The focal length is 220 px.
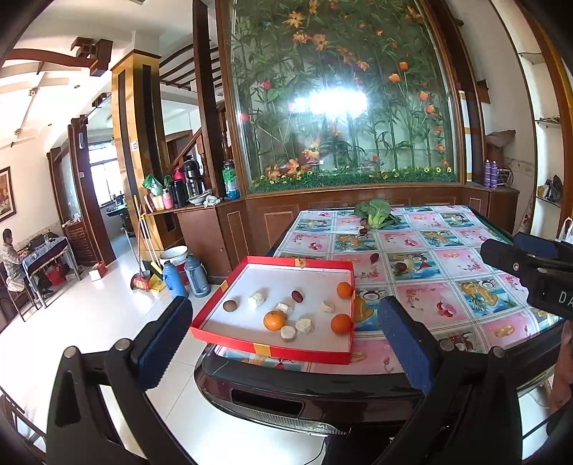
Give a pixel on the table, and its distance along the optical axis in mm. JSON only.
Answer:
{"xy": [370, 386], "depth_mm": 216}

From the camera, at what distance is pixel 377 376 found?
0.747 ft

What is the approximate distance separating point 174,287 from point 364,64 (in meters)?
2.30

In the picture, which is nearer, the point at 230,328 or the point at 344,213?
the point at 230,328

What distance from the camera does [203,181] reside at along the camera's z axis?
1858 mm

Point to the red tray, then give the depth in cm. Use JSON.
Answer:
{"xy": [272, 349], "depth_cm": 28.0}

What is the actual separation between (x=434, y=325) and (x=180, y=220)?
184.2cm

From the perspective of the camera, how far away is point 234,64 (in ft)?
4.41

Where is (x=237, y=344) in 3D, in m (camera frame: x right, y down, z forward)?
(-0.070, 0.164, 0.297)

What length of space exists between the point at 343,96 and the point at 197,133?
1292 mm

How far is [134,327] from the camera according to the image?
138.2 cm

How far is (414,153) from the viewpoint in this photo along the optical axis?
1.38 m

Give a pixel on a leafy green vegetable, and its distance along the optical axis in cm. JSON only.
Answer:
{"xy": [374, 213], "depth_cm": 68.5}

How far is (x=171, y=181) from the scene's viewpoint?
1608 millimetres

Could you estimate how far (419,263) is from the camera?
46.3 centimetres

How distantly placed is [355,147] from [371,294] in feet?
4.45

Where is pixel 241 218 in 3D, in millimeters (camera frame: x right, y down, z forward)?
(-335, -137, 1727)

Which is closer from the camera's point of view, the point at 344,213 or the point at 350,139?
the point at 344,213

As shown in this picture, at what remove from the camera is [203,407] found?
80.8 centimetres

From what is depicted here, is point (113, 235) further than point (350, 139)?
Yes

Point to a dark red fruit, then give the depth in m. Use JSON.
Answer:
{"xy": [297, 295], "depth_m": 0.401}
